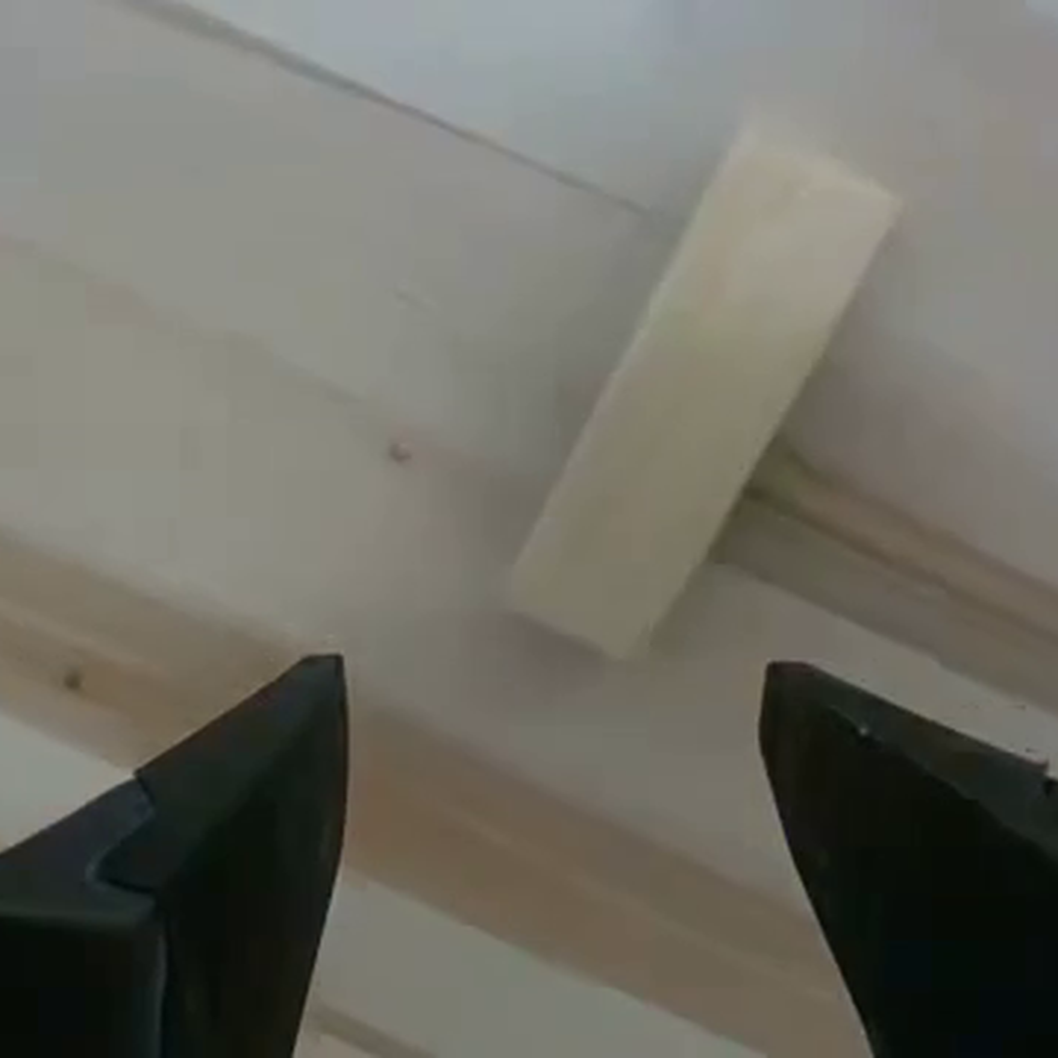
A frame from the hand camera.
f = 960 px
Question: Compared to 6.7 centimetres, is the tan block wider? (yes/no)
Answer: No

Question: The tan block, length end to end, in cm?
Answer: Approx. 8.5 centimetres

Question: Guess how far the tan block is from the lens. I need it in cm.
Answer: Approx. 15.0 centimetres

